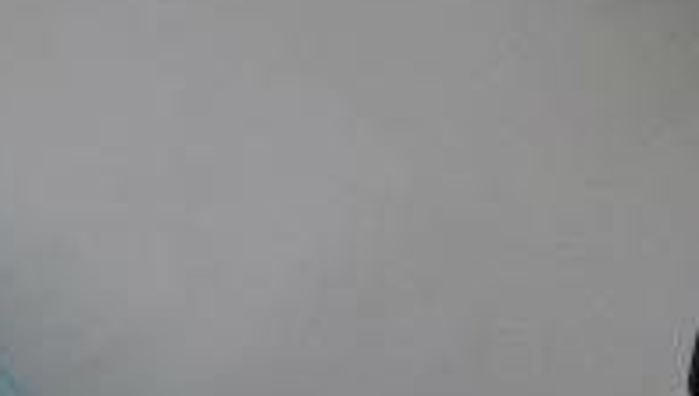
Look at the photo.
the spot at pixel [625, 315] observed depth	244 mm
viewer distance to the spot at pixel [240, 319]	228 mm
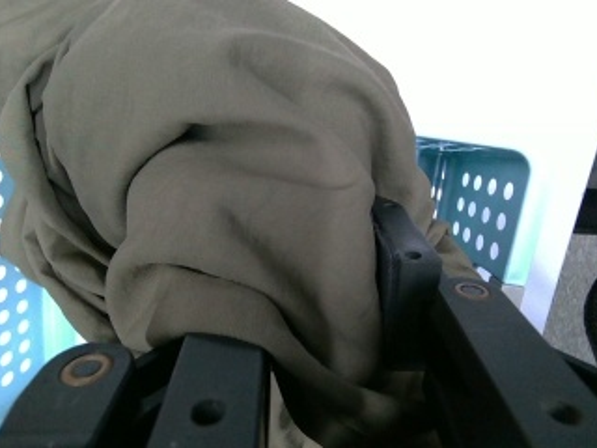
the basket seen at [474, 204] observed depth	223 mm
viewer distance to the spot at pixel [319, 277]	75 mm
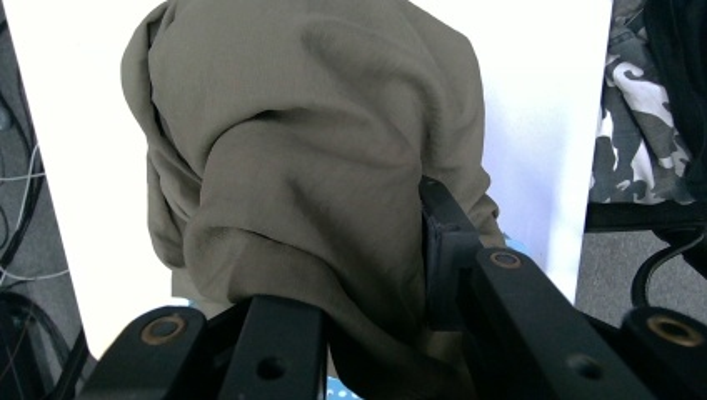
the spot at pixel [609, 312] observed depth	969 mm
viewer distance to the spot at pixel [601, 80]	308 mm
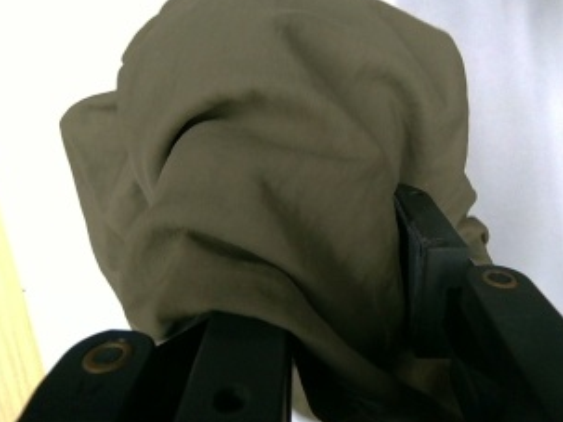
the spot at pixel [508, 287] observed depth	68 mm
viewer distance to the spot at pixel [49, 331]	375 mm
